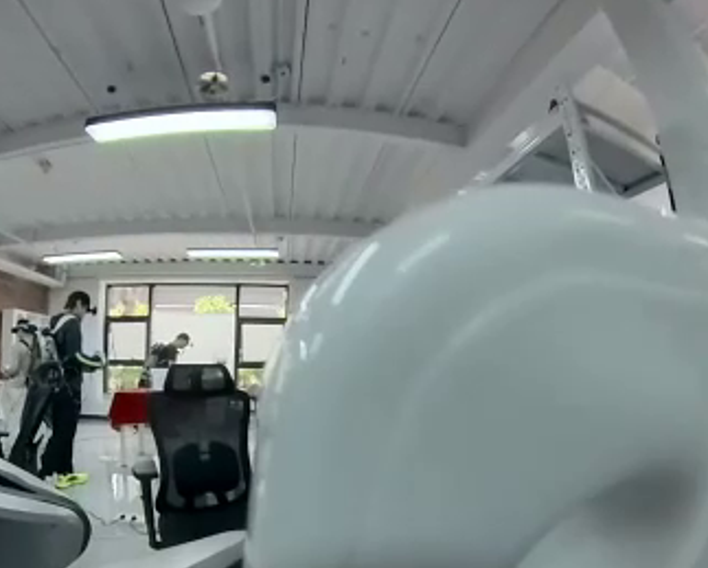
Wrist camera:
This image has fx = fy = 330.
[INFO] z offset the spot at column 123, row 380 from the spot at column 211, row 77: 6.8 feet.
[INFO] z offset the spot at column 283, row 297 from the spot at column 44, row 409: 9.6 feet.
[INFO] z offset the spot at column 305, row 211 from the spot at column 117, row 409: 4.5 feet.
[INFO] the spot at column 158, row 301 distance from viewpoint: 12.9 feet.
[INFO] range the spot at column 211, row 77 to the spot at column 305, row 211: 7.8 feet.
